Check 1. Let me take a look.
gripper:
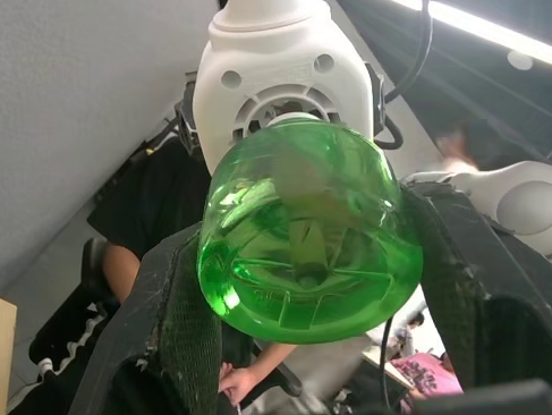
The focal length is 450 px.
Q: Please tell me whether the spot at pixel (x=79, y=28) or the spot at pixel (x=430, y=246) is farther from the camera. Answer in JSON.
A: {"answer": "spot at pixel (x=79, y=28)"}
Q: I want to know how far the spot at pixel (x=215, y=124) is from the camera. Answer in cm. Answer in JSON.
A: {"answer_cm": 13.7}
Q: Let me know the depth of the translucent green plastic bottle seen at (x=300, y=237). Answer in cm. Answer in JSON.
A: {"answer_cm": 8.6}
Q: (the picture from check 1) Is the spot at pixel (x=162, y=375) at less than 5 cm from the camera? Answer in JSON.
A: {"answer": false}
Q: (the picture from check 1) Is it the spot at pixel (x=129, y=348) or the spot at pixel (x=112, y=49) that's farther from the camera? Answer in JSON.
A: {"answer": "spot at pixel (x=112, y=49)"}
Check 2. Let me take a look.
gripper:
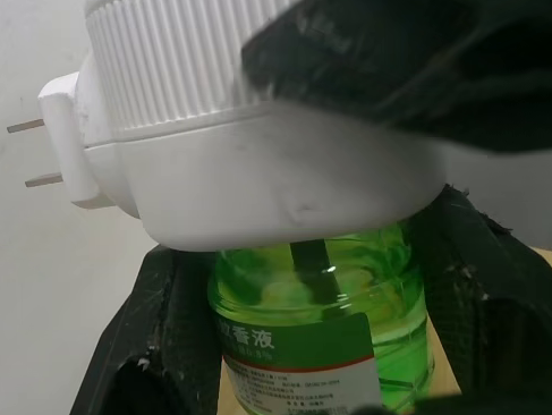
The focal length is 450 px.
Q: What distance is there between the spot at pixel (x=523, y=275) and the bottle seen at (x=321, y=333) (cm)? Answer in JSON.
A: {"answer_cm": 3.1}
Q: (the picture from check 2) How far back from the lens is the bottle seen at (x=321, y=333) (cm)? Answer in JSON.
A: {"answer_cm": 7.2}
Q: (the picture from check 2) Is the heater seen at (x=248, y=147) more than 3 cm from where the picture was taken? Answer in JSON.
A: {"answer": true}
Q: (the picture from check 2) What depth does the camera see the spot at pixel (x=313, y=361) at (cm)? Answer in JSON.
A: {"answer_cm": 7.3}
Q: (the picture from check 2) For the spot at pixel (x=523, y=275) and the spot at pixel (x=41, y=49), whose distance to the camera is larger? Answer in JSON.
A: {"answer": "spot at pixel (x=41, y=49)"}
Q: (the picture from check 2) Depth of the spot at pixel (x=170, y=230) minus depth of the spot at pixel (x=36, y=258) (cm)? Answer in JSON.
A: {"answer_cm": -14.6}
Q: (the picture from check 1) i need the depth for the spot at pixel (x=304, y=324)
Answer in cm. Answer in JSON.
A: {"answer_cm": 9.3}
